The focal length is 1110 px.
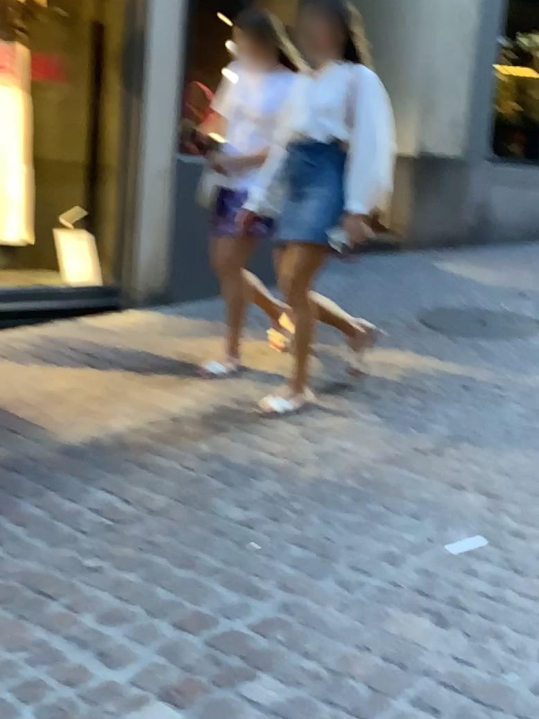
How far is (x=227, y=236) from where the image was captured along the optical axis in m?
4.82

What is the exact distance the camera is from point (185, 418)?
406cm

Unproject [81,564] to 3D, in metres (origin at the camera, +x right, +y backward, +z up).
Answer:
(-0.48, -2.88, -0.52)

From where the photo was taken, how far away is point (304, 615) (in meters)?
2.61

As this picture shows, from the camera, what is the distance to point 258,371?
467cm

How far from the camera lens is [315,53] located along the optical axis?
14.1 ft

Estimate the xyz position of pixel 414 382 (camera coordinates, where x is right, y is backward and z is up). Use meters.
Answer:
(0.60, -4.56, -0.09)

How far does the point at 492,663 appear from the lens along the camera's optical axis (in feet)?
7.87

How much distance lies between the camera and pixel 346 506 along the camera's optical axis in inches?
128

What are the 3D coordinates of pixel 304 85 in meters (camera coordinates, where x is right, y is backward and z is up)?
(0.14, -4.26, 1.06)

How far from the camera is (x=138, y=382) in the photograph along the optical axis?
14.8 feet

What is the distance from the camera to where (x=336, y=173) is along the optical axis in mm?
4196

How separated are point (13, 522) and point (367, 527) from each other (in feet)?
3.24
